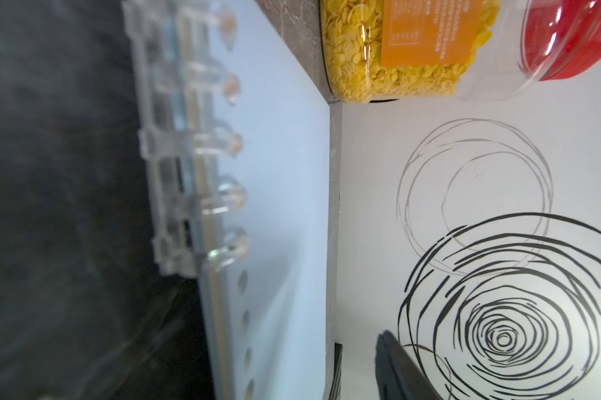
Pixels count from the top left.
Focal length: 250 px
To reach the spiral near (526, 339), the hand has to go right.
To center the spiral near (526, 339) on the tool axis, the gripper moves 29.2 cm to the right and 24.2 cm down.
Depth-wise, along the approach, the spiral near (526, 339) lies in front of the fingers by 16.8 cm.
